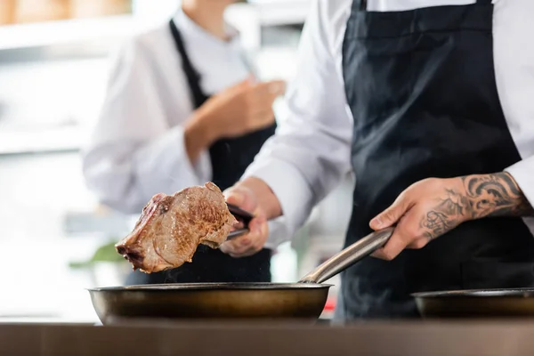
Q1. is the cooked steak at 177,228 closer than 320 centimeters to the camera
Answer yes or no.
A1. Yes.

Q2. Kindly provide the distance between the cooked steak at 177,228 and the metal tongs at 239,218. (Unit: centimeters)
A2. 27.0 centimeters.

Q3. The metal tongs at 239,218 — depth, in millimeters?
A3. 1733 millimeters.

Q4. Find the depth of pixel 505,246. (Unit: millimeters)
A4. 1799 millimeters.

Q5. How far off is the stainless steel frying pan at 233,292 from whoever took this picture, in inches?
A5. 50.5 inches.

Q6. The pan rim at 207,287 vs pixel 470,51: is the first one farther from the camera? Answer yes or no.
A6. No.

